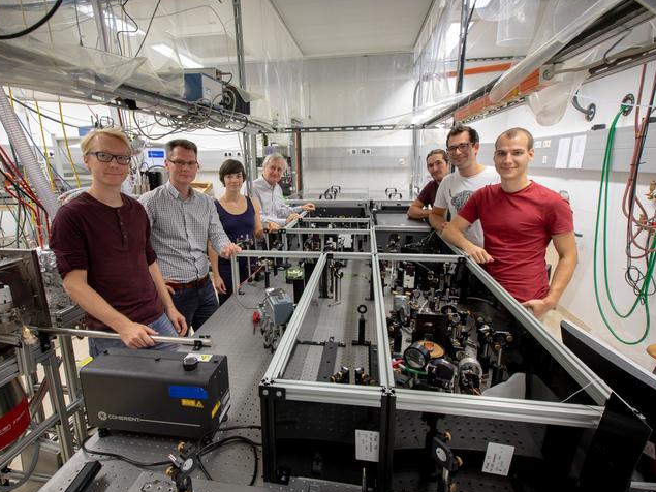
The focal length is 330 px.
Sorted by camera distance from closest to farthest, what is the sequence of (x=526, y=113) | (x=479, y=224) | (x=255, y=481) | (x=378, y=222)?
(x=255, y=481) < (x=479, y=224) < (x=378, y=222) < (x=526, y=113)

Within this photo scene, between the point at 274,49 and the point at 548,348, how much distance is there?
10.1ft

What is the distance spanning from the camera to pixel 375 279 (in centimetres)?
135

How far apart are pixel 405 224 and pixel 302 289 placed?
1.12 metres

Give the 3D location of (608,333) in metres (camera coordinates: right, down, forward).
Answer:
(2.50, 0.79, 3.16)

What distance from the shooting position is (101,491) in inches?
29.4

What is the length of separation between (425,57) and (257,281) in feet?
9.32

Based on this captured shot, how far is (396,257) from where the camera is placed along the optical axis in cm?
181

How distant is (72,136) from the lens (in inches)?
201

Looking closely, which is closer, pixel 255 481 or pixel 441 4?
pixel 255 481

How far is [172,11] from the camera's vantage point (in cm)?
172

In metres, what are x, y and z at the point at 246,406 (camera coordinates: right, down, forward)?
(-0.27, 0.53, 1.05)

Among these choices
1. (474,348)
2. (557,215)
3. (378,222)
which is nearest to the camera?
(474,348)

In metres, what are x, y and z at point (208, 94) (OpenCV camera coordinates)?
(-0.67, -0.83, 1.78)

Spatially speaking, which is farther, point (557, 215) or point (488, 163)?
point (488, 163)

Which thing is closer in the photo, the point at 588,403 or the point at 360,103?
the point at 588,403

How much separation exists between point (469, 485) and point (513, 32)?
1.57 meters

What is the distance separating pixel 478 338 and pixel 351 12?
11.2 feet

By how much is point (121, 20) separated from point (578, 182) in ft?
13.6

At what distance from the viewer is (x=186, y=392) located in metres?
0.85

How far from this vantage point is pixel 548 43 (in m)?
1.05

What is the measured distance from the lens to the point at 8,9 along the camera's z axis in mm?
743

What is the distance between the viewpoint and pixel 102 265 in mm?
1250
